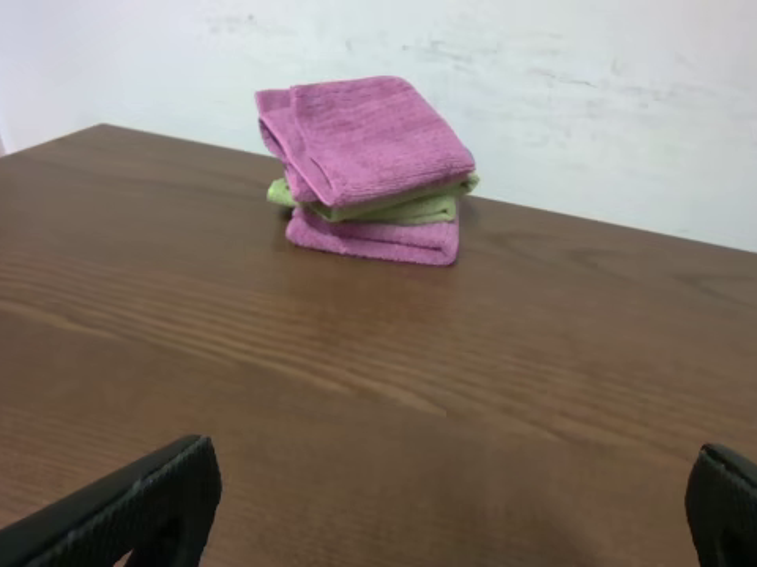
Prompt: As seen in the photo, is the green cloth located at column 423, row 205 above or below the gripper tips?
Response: above

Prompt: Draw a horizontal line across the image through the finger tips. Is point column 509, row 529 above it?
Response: no

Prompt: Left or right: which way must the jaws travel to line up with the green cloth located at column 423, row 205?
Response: left

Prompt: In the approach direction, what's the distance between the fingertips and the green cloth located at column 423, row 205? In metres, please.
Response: 0.391

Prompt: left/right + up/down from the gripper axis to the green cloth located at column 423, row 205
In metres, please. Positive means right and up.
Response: (-0.027, -0.072)

